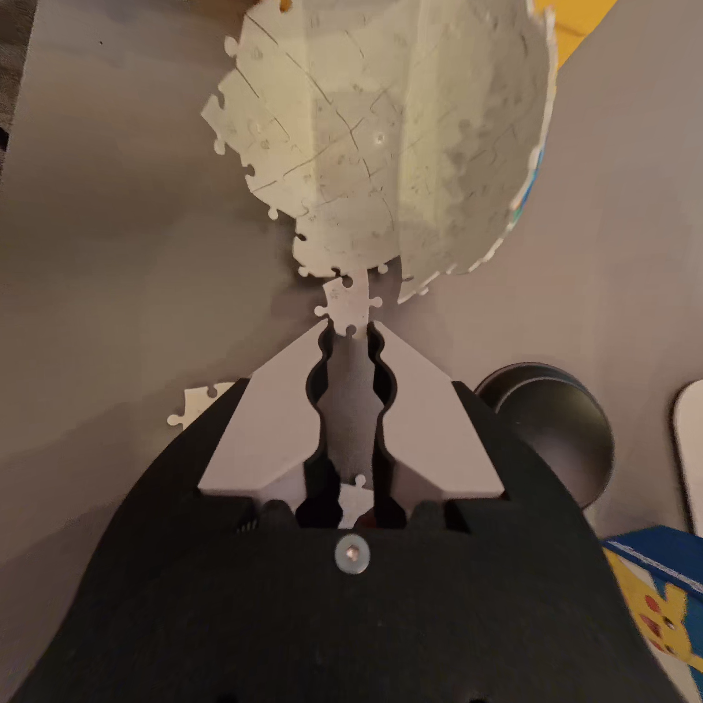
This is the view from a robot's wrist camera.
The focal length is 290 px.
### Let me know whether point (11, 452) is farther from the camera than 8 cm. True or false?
true

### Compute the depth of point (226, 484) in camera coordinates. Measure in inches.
2.5

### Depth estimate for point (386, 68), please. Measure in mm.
142

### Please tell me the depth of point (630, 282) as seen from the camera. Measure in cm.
19.6

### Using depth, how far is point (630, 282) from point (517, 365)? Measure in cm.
10.3

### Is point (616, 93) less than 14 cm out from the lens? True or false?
false

